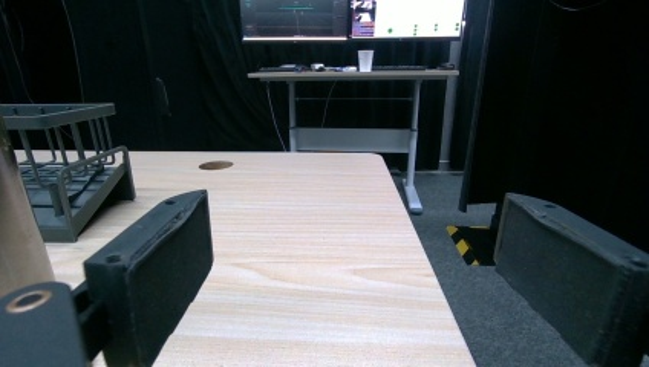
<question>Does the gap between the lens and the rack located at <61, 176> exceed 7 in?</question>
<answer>yep</answer>
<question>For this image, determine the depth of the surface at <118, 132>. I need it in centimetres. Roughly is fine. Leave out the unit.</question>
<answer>169</answer>
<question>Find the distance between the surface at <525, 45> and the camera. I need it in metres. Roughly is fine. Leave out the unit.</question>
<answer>1.15</answer>
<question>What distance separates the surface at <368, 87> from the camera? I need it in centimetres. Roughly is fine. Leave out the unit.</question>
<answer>217</answer>
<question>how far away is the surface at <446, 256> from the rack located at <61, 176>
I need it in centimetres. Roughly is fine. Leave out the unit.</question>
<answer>138</answer>
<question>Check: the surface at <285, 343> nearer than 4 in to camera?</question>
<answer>nope</answer>
